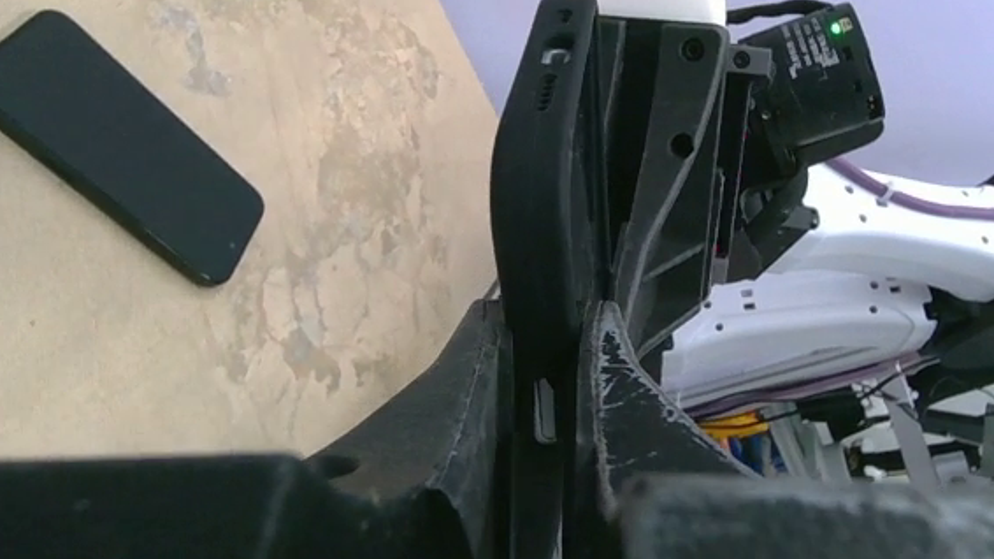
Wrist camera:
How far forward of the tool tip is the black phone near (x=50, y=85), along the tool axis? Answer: About 186 millimetres.
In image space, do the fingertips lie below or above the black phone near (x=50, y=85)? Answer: Below.
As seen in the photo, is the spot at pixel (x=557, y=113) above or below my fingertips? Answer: Above.
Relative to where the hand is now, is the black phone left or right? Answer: Left.
